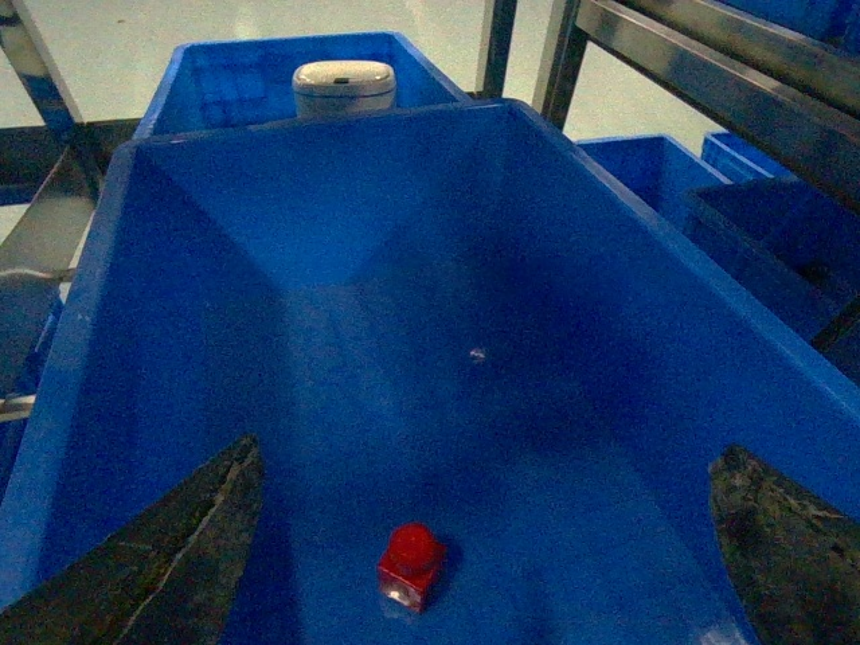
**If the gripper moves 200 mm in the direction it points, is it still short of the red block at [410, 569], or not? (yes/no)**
no

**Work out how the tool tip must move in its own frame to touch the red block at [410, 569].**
1 in left, then 8 in down, then 5 in forward

